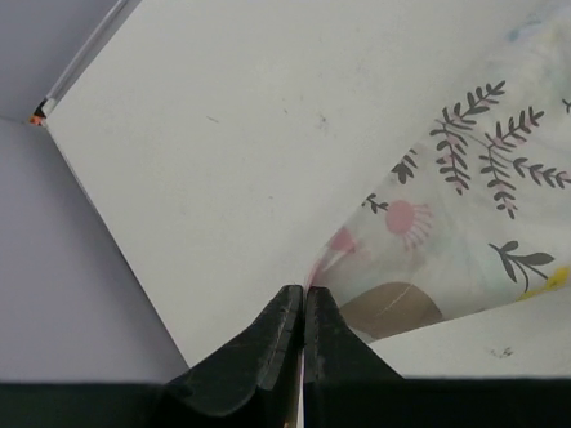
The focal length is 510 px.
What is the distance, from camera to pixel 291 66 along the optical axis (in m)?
0.53

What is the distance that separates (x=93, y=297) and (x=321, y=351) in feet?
1.80

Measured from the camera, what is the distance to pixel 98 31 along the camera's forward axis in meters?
0.67

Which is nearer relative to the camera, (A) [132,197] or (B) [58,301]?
(B) [58,301]

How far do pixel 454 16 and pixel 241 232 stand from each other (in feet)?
0.97

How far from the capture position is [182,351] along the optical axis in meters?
0.57

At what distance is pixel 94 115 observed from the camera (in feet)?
2.17

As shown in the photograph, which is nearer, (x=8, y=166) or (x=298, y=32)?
(x=298, y=32)

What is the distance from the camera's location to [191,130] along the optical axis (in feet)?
1.92

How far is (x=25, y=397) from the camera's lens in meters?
0.04

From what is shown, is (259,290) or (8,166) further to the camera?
(8,166)

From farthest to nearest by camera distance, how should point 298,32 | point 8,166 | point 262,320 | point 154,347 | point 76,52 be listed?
1. point 76,52
2. point 8,166
3. point 154,347
4. point 298,32
5. point 262,320

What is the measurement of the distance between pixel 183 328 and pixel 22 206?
0.767 feet

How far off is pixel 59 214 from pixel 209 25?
0.960 feet

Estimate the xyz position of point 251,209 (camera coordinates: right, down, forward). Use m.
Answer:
(-0.034, -0.004, 0.539)

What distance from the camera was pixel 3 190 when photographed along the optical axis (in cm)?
59.6

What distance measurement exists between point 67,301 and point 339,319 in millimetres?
510

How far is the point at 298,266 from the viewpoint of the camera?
0.51 m

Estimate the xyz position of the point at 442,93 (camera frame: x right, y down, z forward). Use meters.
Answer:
(0.142, -0.109, 0.450)

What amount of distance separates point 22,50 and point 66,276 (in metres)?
0.28

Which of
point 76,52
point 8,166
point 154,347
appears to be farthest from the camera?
point 76,52

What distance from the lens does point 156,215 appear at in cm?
60.0

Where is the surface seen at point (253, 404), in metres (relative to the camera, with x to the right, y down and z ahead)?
(-0.004, 0.023, 0.061)
